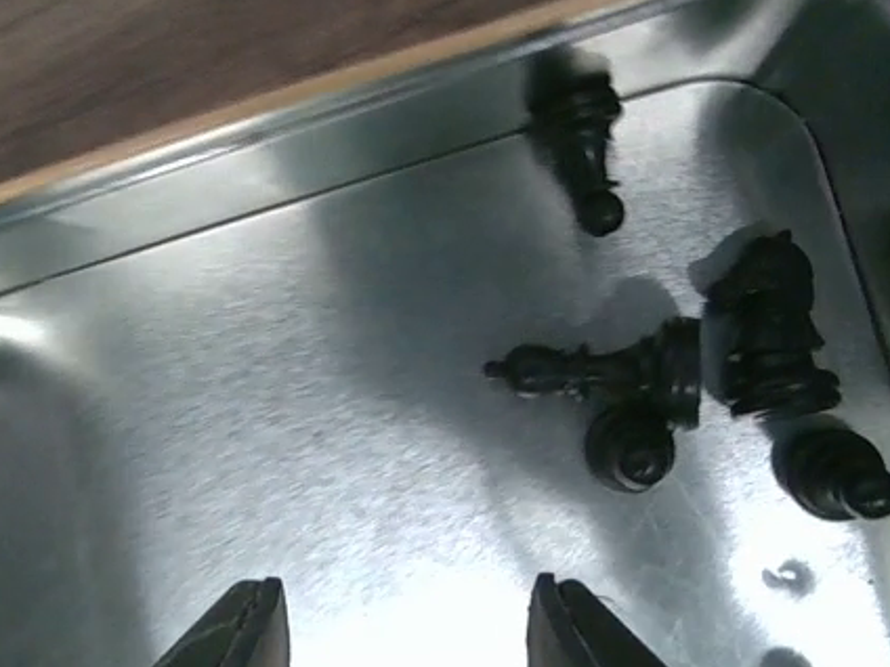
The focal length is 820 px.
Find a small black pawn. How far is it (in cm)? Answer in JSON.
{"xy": [832, 470], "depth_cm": 13.2}
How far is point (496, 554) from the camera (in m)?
0.154
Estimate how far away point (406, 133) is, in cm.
13.9
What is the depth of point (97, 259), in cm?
16.8
